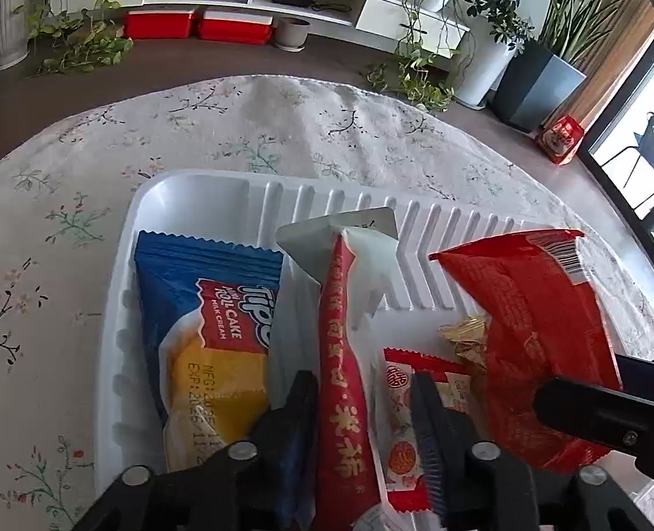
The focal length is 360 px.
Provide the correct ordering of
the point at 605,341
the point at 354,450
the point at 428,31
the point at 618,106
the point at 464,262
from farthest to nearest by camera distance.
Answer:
the point at 618,106
the point at 428,31
the point at 464,262
the point at 605,341
the point at 354,450

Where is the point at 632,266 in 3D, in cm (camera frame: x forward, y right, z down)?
(145.0, 165.2, -3.2)

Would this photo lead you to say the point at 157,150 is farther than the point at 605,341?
Yes

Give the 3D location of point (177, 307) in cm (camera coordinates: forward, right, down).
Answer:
(11.1, -4.9, 1.3)

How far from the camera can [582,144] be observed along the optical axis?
6.917 feet

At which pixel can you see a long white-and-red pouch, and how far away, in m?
(342, 355), 0.103 m

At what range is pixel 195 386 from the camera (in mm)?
97

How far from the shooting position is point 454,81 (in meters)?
1.814

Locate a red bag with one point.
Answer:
(533, 314)

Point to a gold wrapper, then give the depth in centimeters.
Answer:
(465, 335), 17.4 centimeters

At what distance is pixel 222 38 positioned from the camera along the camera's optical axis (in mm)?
1533

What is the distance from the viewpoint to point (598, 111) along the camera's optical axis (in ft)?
5.847

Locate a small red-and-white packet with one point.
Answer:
(404,414)

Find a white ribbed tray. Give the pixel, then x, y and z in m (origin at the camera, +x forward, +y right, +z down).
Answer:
[187, 186], at (0.155, -0.064, -0.037)

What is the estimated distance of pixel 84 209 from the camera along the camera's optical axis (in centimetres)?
17.1

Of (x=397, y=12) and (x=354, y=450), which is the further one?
(x=397, y=12)

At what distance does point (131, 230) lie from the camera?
5.10 inches

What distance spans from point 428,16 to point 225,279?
6.252 ft

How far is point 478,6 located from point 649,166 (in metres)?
1.619

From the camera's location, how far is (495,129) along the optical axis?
1803mm

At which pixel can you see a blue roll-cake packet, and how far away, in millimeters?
[211, 314], 114 millimeters

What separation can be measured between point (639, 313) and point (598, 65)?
2383 mm

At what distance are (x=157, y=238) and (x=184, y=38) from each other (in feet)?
6.296
